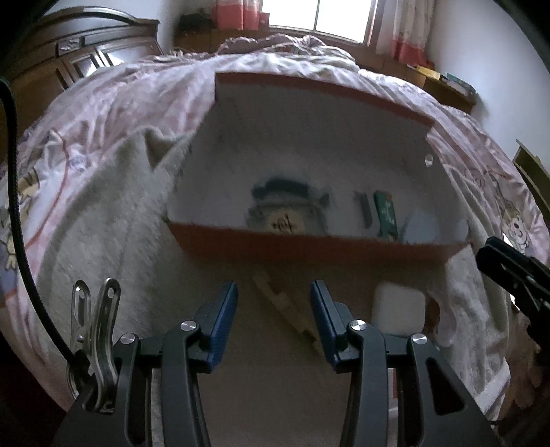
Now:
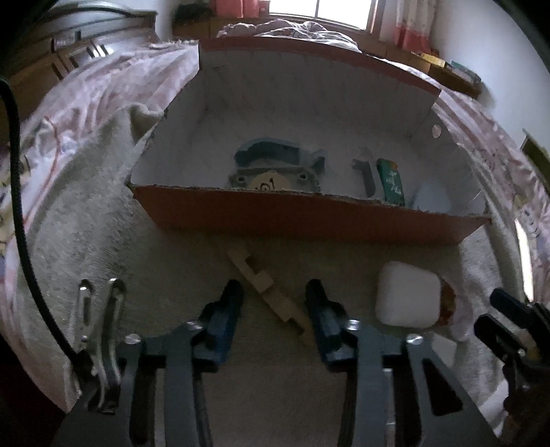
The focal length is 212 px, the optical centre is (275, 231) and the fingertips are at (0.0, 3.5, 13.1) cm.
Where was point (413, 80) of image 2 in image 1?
[410, 114]
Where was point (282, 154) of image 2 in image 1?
[294, 188]
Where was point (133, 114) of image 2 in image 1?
[148, 137]
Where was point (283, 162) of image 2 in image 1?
[294, 195]
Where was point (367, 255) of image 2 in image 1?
[365, 276]
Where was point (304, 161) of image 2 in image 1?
[312, 196]
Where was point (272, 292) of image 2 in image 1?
[289, 309]
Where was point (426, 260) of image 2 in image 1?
[415, 279]
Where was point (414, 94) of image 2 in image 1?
[409, 126]
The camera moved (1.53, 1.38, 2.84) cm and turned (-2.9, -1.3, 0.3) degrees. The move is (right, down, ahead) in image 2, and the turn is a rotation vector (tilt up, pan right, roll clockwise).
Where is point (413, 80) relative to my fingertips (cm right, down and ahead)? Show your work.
In image 1: (410, 114)
Lens distortion: too large to triangulate
Estimated depth ≈ 15.5 cm
Right of the camera ≈ 15.6 cm
Down from the camera ≈ -17.0 cm
Offset = (right, down, depth) − fingertips = (15.6, -17.0, 15.5) − (0.0, 3.5, 13.1) = (15.6, -20.5, 2.4) cm
Is that point where the fingertips would close? no
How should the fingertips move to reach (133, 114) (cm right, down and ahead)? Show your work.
In image 1: (148, 137)
Lens distortion: too large to triangulate
Estimated depth ≈ 18.6 cm
Right of the camera ≈ -17.4 cm
Down from the camera ≈ -14.3 cm
Offset = (right, down, depth) − fingertips = (-17.4, -14.3, 18.6) − (0.0, 3.5, 13.1) = (-17.4, -17.8, 5.5) cm
Is that point where the fingertips would close? no
